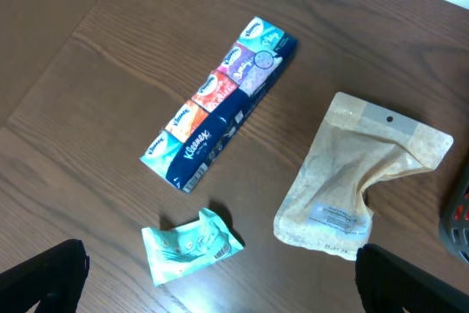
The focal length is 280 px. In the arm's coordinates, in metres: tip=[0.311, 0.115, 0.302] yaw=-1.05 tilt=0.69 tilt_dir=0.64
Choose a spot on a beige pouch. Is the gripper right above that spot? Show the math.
Beige pouch: pixel (373, 146)
Going straight down, the gripper lands at: (239, 231)
Error right in the picture ~ 0.176 m
Error up in the picture ~ 0.110 m
Picture right, in the arm's axes = (cos(yaw), sin(yaw)) = (cos(-1.05), sin(-1.05)) = (0.498, -0.867)
Picture up, in the arm's axes = (-sin(yaw), cos(yaw)) = (0.867, 0.498)
Move = error right * picture right + error up * picture up = 0.176 * (0.498, -0.867) + 0.110 * (0.867, 0.498) = (0.183, -0.098) m
New position = tip + move = (0.311, 0.115) + (0.183, -0.098) = (0.494, 0.017) m
Distance to move = sqrt(0.183**2 + (-0.098)**2) = 0.208 m
Lined up (within 0.02 m)? 0.208 >= 0.02, so no
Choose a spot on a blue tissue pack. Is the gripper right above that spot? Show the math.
Blue tissue pack: pixel (177, 159)
Going straight down, the gripper lands at: (239, 231)
Error right in the picture ~ -0.079 m
Error up in the picture ~ 0.091 m
Picture right, in the arm's axes = (cos(yaw), sin(yaw)) = (cos(-1.05), sin(-1.05)) = (0.498, -0.867)
Picture up, in the arm's axes = (-sin(yaw), cos(yaw)) = (0.867, 0.498)
Move = error right * picture right + error up * picture up = -0.079 * (0.498, -0.867) + 0.091 * (0.867, 0.498) = (0.040, 0.114) m
New position = tip + move = (0.311, 0.115) + (0.040, 0.114) = (0.351, 0.229) m
Distance to move = sqrt(0.040**2 + 0.114**2) = 0.121 m
Lined up (within 0.02 m)? 0.121 >= 0.02, so no
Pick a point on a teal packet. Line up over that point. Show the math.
Teal packet: pixel (185, 248)
Going straight down, the gripper lands at: (239, 231)
Error right in the picture ~ -0.072 m
Error up in the picture ~ -0.022 m
Picture right, in the arm's axes = (cos(yaw), sin(yaw)) = (cos(-1.05), sin(-1.05)) = (0.498, -0.867)
Picture up, in the arm's axes = (-sin(yaw), cos(yaw)) = (0.867, 0.498)
Move = error right * picture right + error up * picture up = -0.072 * (0.498, -0.867) + (-0.022) * (0.867, 0.498) = (-0.055, 0.051) m
New position = tip + move = (0.311, 0.115) + (-0.055, 0.051) = (0.256, 0.166) m
Distance to move = sqrt((-0.055)**2 + 0.051**2) = 0.075 m
Lined up already (within 0.02 m)? 0.075 >= 0.02, so no
